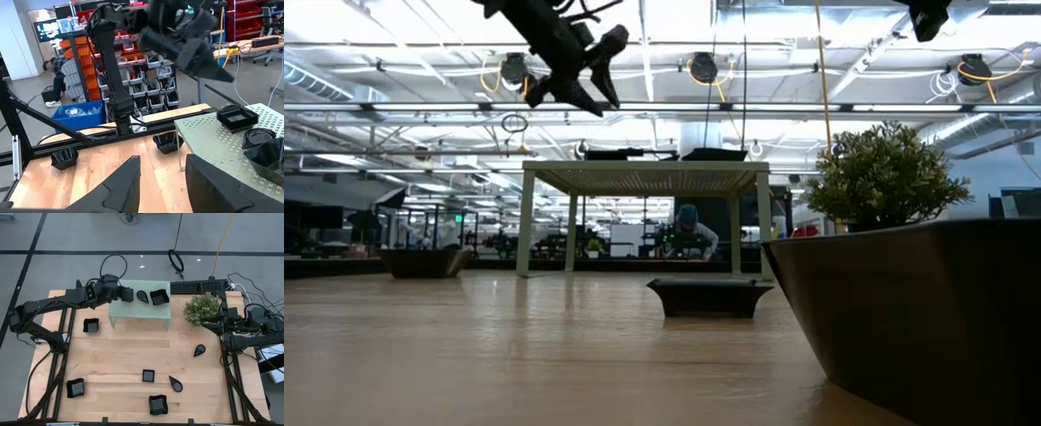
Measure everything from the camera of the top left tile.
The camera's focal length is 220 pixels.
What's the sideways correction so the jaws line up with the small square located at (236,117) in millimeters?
right: 190
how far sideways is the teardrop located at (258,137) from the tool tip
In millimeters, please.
right: 204
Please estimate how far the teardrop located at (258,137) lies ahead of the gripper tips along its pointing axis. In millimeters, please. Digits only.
271
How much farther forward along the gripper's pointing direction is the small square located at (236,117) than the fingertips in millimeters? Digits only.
342
